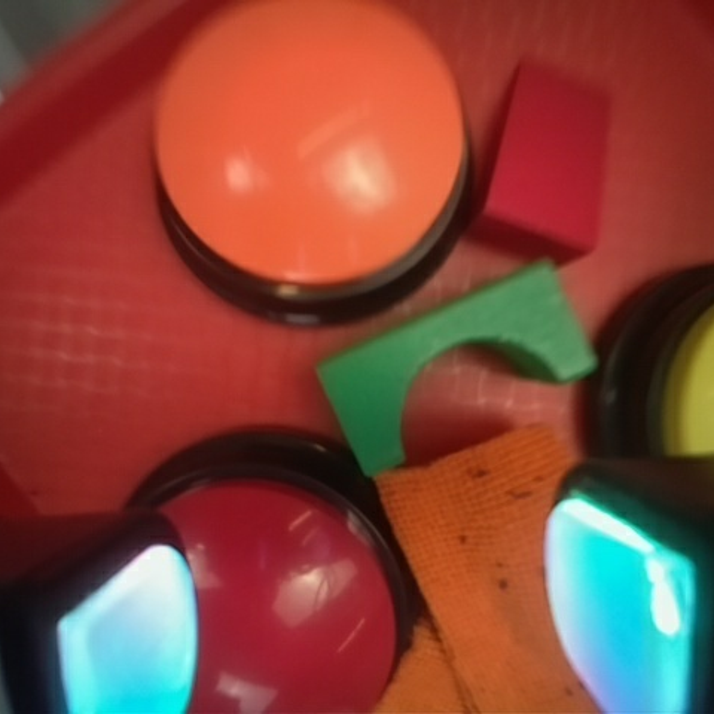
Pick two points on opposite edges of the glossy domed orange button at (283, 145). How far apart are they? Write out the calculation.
Real span ~ 7.0 cm
Opposite edges: (155, 145), (464, 145)
Apparent span = 464 - 155 = 309 px
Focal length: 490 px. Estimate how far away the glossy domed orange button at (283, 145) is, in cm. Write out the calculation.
Distance = focal length * real span / apparent span = 490 * 7.0 / 309 = 11.1 cm
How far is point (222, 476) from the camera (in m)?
0.11
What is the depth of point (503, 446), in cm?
11.2
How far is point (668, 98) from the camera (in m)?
0.15
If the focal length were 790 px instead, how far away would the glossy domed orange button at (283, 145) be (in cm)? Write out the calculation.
Distance = focal length * real span / apparent span = 790 * 7.0 / 309 = 17.9 cm
